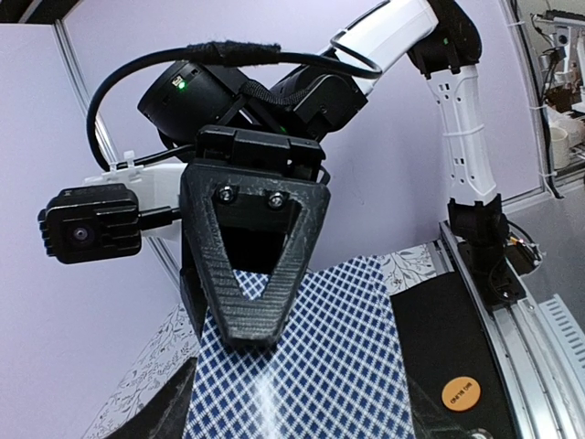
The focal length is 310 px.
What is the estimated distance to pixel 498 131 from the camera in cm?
55.4

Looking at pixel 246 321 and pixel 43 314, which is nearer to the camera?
pixel 246 321

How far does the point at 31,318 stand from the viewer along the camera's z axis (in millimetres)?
448

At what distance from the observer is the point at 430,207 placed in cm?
66.1

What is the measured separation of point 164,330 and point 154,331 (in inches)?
1.34

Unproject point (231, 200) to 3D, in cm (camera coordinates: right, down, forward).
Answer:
(-2.3, -0.6, 12.2)

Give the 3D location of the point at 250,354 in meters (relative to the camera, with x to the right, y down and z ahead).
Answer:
(-0.011, 0.039, 0.082)

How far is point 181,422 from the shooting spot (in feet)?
0.200

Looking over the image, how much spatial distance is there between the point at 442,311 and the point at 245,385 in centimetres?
44.9

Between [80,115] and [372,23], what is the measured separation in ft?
2.595

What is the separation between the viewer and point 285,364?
0.259 ft

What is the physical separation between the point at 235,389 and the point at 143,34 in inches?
31.89

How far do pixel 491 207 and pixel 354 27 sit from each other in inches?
11.91

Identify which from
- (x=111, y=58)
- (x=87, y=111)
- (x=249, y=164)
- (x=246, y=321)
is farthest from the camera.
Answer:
(x=87, y=111)

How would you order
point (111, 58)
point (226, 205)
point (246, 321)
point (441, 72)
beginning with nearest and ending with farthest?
point (246, 321), point (226, 205), point (441, 72), point (111, 58)

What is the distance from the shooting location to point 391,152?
632 mm

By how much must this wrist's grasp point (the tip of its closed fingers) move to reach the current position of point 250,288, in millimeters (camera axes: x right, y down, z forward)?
(-13, -28, 6)

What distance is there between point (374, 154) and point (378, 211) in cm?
13.5

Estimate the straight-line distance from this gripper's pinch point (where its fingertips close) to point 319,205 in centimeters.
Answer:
6.6

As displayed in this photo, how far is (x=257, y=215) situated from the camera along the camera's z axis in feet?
0.411

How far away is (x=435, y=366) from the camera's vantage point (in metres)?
0.352

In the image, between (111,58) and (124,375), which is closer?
(124,375)

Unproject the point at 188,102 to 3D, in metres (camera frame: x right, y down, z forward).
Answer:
(-0.066, -0.074, 0.188)

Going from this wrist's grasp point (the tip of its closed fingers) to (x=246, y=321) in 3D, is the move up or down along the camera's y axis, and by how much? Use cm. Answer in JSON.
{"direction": "up", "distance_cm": 2.2}

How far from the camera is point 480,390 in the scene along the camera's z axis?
28.3cm

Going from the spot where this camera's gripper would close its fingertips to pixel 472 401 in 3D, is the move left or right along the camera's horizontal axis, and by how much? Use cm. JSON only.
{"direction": "right", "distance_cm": 21.3}
